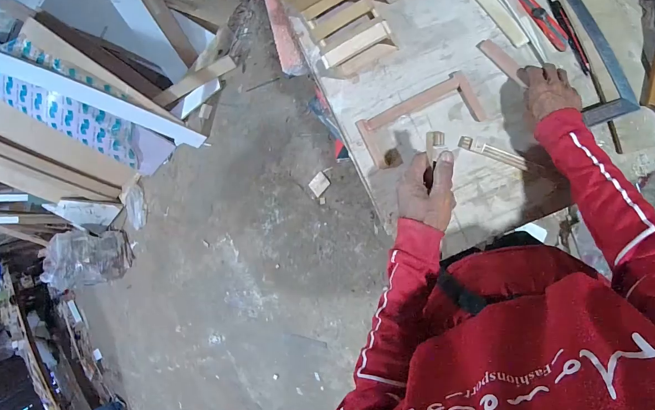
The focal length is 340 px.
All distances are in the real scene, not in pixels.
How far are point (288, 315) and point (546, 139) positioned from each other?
4.588 feet

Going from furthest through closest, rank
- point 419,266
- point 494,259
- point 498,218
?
point 498,218 → point 494,259 → point 419,266

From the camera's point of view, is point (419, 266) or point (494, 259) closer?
point (419, 266)

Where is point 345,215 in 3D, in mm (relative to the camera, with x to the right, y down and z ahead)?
(74, 46, 1423)

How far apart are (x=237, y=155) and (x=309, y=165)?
43.2 cm

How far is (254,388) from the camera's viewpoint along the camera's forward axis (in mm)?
1735

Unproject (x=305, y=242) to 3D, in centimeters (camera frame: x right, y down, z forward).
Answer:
(-9.8, 16.2, 150.8)

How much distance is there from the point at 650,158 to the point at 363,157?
0.501 metres

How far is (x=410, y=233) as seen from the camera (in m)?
0.384

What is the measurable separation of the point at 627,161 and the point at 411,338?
1.467ft

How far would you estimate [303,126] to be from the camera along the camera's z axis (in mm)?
1478

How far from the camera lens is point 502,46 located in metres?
0.465

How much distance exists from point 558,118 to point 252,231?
4.732 feet

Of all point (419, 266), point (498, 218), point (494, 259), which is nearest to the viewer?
point (419, 266)

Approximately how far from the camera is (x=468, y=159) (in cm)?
51.3

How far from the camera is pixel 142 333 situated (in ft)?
7.375

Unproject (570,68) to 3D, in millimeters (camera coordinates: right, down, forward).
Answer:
(370, -246, 423)

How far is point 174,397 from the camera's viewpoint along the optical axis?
2096 millimetres

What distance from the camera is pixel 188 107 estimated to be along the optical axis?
1.738 meters

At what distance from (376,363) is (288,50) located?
68.1cm

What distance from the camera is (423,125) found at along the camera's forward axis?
538 millimetres

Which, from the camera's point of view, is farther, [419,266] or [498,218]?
[498,218]
